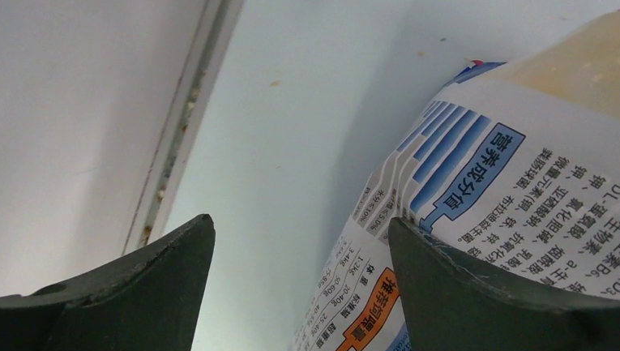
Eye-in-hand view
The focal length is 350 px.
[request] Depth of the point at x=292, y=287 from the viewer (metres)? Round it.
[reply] About 0.26 metres
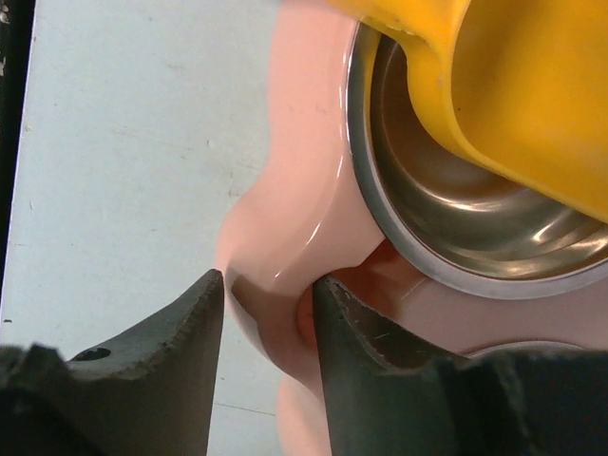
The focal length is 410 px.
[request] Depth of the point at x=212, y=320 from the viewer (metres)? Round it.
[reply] About 0.13 metres
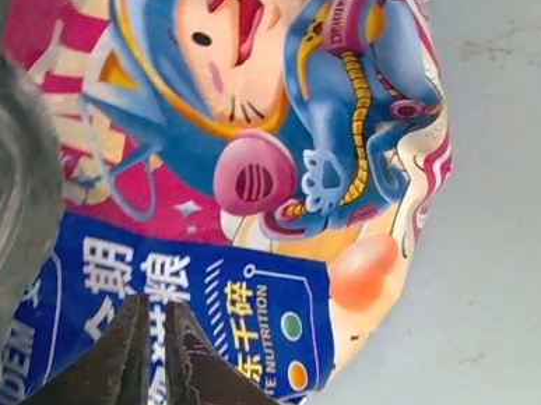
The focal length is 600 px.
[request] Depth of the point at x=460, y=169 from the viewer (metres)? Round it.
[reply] About 0.36 metres
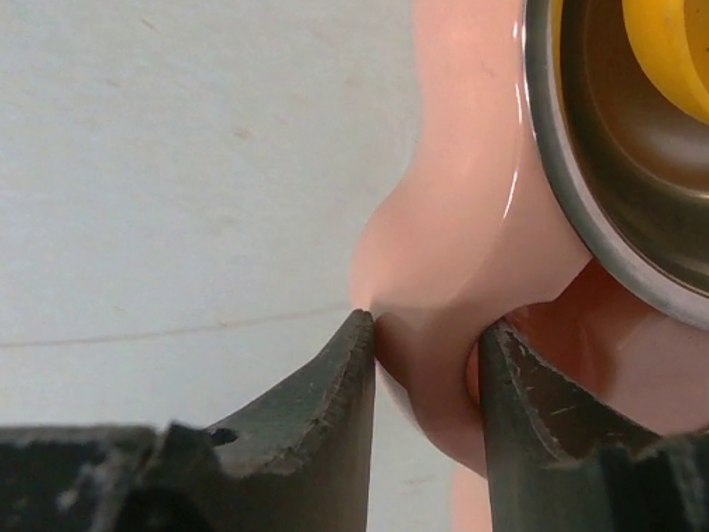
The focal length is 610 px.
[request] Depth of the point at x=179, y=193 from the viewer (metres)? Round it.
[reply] About 0.17 metres
